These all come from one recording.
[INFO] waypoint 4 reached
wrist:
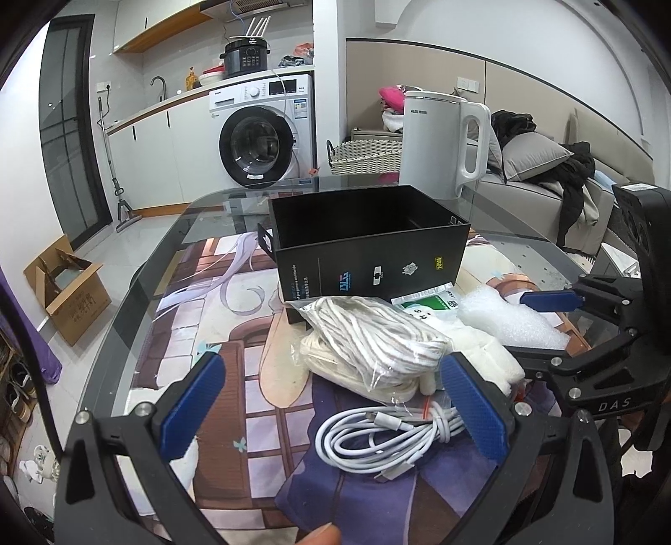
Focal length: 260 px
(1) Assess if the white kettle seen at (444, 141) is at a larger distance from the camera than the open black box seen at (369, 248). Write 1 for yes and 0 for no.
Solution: 1
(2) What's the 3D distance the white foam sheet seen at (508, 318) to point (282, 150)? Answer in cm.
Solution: approximately 130.5 cm
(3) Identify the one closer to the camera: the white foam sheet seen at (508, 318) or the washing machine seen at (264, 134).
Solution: the white foam sheet
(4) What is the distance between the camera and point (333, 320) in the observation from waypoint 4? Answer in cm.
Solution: approximately 16.0 cm
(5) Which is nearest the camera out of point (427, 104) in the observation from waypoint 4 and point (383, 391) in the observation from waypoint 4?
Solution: point (383, 391) in the observation from waypoint 4
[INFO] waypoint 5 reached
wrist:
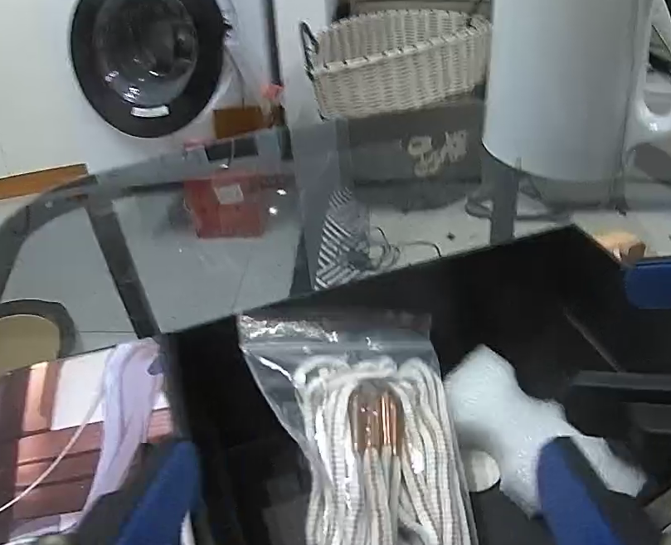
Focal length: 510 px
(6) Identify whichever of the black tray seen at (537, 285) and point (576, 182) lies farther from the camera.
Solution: point (576, 182)
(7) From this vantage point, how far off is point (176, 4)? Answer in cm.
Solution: approximately 108.3 cm
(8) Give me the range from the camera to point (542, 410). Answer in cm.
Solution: approximately 18.9 cm
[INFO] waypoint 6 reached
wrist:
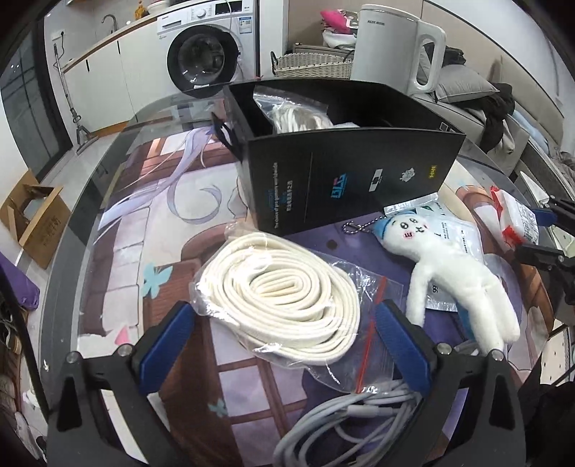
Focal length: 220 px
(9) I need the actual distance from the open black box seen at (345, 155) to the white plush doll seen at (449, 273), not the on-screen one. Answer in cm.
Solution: approximately 8.6 cm
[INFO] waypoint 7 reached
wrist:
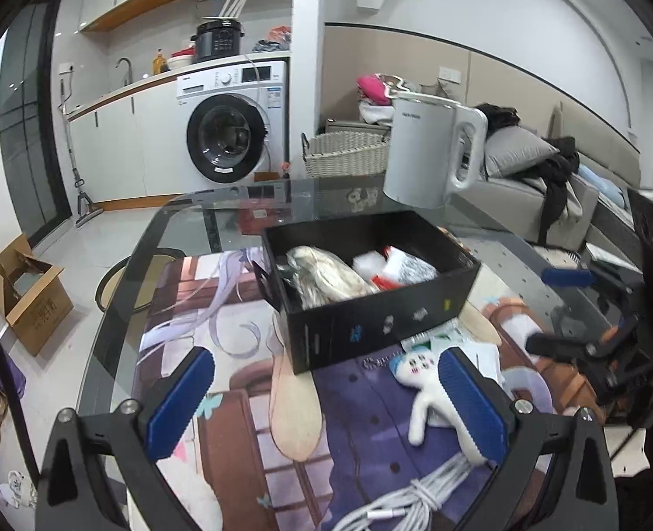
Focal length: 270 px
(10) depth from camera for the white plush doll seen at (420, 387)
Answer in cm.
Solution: approximately 17.4 cm
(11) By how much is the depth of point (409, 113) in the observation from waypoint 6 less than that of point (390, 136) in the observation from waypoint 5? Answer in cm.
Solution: 33.3 cm
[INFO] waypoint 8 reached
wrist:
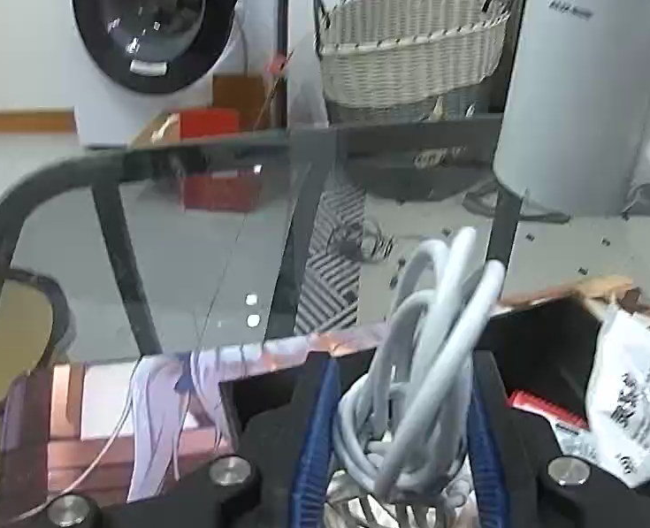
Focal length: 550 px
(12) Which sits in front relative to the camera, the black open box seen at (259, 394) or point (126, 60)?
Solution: the black open box seen at (259, 394)
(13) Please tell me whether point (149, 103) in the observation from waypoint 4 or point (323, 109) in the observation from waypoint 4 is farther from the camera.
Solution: point (149, 103) in the observation from waypoint 4
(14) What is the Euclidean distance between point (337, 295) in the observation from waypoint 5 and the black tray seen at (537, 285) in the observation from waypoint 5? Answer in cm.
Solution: approximately 9.5 cm
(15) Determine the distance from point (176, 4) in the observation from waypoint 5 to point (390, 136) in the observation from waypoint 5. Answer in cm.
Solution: approximately 89.9 cm
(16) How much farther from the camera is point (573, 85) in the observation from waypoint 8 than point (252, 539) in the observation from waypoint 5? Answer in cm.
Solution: 21.3 cm
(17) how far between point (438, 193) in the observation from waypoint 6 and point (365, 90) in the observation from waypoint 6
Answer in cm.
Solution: approximately 13.3 cm
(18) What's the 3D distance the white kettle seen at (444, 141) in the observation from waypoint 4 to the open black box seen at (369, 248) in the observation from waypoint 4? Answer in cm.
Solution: approximately 38.0 cm
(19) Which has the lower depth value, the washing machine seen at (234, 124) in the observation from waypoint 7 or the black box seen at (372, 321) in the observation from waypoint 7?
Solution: the black box
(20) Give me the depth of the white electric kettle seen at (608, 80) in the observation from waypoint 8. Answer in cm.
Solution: approximately 36.8 cm
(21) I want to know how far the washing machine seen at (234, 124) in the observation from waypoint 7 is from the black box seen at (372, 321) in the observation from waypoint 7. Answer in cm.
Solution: approximately 144.0 cm
